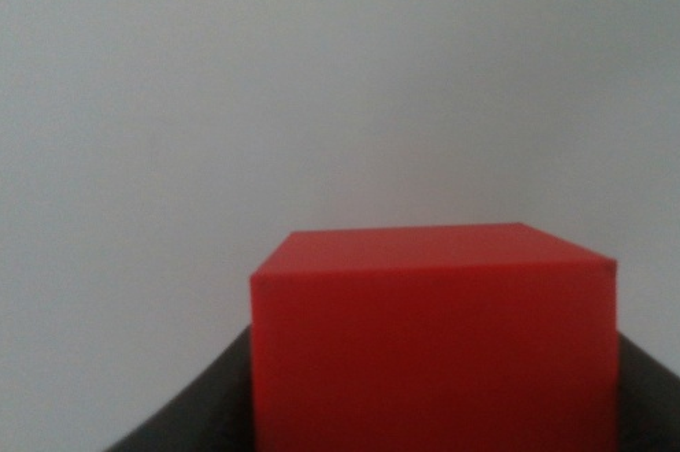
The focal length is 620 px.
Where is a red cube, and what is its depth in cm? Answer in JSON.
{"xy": [435, 336], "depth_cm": 9.4}
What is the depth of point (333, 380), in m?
0.093
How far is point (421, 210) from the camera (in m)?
0.175
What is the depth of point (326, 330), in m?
0.093
